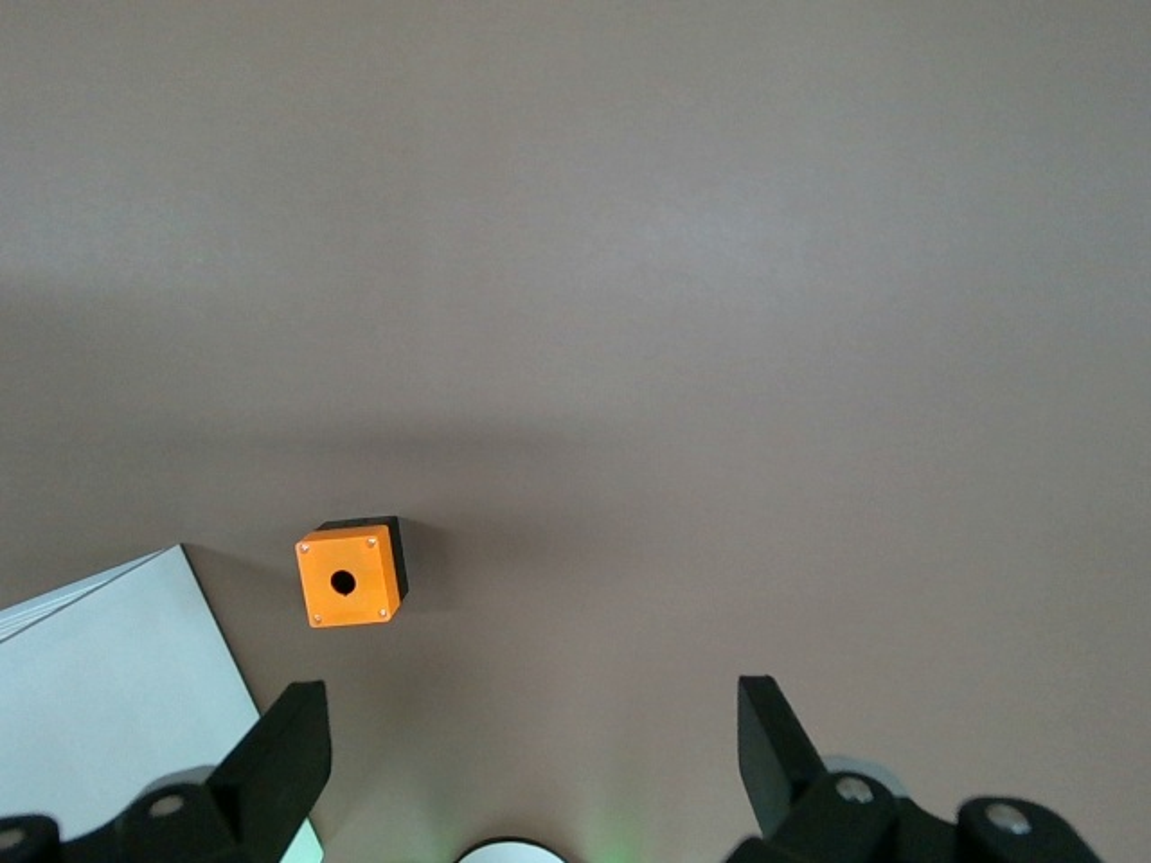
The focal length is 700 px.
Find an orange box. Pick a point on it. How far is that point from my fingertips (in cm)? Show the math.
Where the fingertips would meet: at (533, 687), depth ≈ 16.4 cm
Orange box: at (353, 576), depth ≈ 59.4 cm
Ahead = object depth - fingertip depth = 59.4 - 16.4 = 43.0 cm
Right of the fingertips ≈ -18.3 cm
Down from the fingertips ≈ 6.2 cm
Distance = sqrt(ahead^2 + right^2 + down^2) = sqrt(43.0^2 + (-18.3)^2 + 6.2^2) = 47.1 cm
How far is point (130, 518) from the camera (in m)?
0.66
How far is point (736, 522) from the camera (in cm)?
64.3
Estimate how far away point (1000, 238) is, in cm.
59.2
